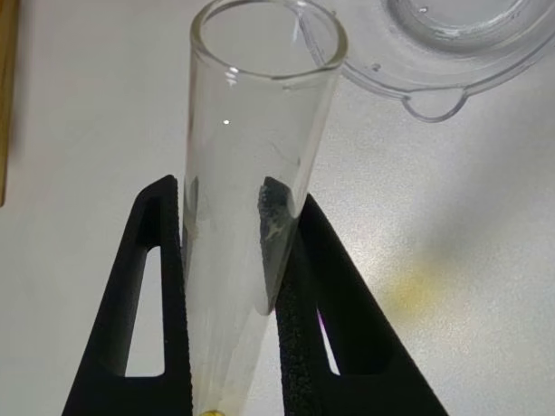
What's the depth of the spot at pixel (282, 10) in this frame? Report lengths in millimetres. 97 mm
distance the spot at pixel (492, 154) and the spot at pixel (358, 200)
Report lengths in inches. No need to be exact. 2 in
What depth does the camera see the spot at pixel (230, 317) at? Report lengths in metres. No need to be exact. 0.12 m
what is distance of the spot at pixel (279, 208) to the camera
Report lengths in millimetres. 102 mm
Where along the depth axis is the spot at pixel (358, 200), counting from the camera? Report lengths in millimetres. 250 mm
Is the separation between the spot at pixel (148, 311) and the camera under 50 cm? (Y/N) Y
